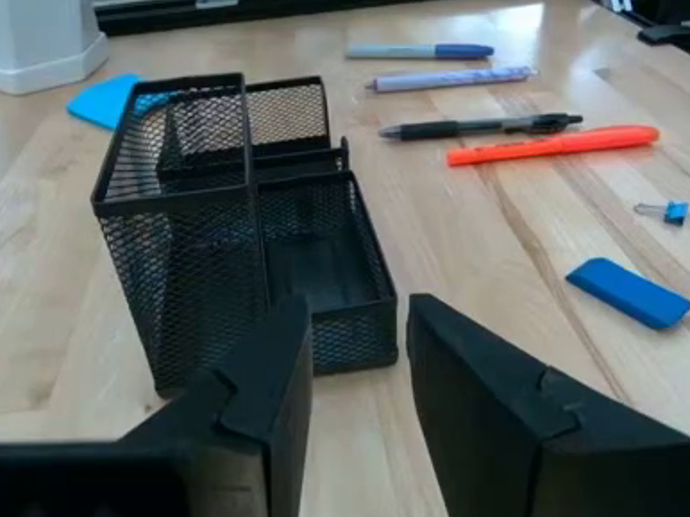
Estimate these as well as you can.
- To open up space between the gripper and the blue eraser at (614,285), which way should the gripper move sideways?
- left
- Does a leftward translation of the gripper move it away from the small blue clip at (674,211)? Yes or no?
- yes
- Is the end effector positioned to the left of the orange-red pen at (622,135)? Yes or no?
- yes
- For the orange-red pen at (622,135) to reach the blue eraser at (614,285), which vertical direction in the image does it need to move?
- down
